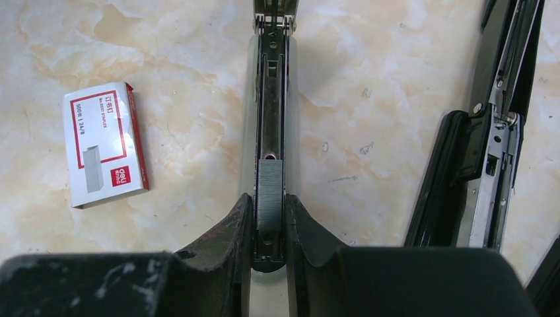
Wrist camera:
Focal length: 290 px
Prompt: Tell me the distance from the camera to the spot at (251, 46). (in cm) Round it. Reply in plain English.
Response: The spot at (251, 46) sits about 19 centimetres away.

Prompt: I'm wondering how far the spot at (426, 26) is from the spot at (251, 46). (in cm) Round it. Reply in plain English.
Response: ~13 centimetres

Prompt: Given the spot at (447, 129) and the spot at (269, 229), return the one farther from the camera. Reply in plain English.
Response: The spot at (447, 129), by depth.

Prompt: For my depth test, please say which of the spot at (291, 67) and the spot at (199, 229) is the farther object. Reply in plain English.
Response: That's the spot at (291, 67).

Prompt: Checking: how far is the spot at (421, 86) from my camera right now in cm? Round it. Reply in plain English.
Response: Close to 19 centimetres.

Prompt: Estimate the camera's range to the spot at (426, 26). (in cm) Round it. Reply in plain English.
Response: Its depth is about 20 centimetres.

